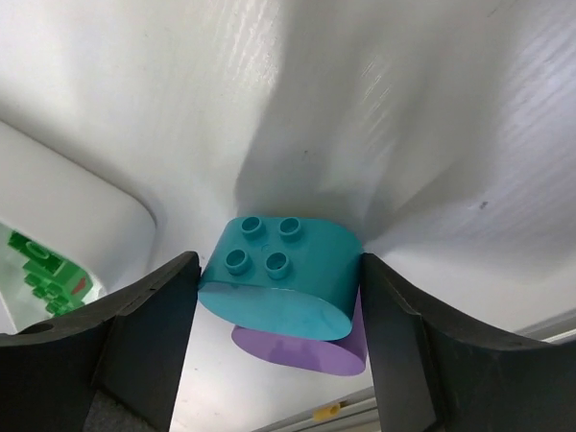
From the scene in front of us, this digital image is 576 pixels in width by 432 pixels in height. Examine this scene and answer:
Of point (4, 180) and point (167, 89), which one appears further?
point (4, 180)

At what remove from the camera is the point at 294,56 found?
0.369 ft

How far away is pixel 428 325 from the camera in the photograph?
3.06 inches

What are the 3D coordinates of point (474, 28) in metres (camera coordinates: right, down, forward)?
(0.047, -0.047, 0.092)

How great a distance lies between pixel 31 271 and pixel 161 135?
161 mm

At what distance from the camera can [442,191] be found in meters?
0.128

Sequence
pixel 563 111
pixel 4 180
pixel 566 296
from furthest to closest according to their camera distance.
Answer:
pixel 4 180 → pixel 566 296 → pixel 563 111

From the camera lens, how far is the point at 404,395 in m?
0.087

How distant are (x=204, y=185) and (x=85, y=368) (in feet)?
0.348

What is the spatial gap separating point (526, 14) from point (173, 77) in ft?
0.350

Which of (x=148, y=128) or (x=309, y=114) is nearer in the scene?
(x=309, y=114)

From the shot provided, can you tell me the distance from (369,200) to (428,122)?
38 millimetres

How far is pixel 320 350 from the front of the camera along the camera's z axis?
0.525 ft

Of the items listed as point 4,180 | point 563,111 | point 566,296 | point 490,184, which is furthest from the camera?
point 4,180

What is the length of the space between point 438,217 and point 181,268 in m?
0.092

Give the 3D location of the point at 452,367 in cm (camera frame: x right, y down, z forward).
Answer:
(2.7, 2.5, 6.1)

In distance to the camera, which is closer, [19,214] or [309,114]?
[309,114]

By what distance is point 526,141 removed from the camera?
106 millimetres

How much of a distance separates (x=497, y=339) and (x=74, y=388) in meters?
0.076

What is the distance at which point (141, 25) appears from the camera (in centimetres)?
12.2

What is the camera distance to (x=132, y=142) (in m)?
0.162

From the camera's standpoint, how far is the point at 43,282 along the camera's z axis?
24.8cm

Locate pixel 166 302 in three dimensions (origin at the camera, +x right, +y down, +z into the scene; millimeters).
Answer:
(-36, 25, 111)
